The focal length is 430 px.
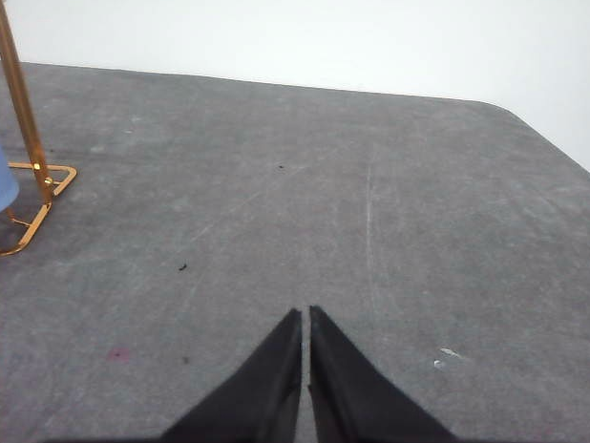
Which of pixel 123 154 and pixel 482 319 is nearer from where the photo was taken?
pixel 482 319

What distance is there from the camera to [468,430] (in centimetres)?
22.3

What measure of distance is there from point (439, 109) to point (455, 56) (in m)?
0.083

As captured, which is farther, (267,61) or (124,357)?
(267,61)

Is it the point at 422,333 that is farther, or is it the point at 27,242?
the point at 27,242

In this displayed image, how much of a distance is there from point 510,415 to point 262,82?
58.0 centimetres

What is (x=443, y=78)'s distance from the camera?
680 millimetres

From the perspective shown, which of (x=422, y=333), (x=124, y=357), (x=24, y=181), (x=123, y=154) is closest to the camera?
(x=124, y=357)

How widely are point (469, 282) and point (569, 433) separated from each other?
11.8cm

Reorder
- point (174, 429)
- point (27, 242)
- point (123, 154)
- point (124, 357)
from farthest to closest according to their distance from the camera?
1. point (123, 154)
2. point (27, 242)
3. point (124, 357)
4. point (174, 429)

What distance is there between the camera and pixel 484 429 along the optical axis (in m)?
0.224

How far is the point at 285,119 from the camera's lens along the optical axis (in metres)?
0.564

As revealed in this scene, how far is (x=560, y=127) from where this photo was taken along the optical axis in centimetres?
72.3

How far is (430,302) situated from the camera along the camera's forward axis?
30.0cm

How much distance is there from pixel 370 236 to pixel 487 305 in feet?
0.339

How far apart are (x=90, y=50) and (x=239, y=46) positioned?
22.1cm

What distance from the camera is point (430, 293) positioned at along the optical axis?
0.308 metres

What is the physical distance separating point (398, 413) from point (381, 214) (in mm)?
328

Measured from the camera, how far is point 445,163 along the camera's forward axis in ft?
1.627

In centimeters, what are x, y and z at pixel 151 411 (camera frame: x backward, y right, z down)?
(-21.7, -7.1, 9.4)

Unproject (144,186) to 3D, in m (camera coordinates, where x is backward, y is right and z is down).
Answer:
(-0.393, -0.135, -0.031)

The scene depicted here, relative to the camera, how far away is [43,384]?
223 millimetres

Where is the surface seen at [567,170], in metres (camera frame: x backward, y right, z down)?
(-0.513, 0.327, -0.061)
